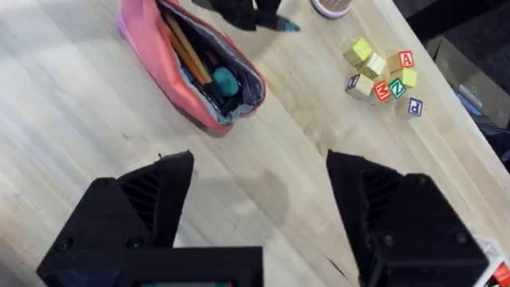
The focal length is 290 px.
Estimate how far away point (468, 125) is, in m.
0.59
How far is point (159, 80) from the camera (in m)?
0.37
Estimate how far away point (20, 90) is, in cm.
36.7
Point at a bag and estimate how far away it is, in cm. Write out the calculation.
Location: (142, 25)
Endpoints: (158, 83), (214, 30)
Size in the image = √((214 − 158)² + (83 − 30)²) = 77 px
Physical size ≈ 10.0 cm
Distance = focal length × physical size ÷ size in the image = 290 × 10.0 ÷ 77 = 37.7 cm
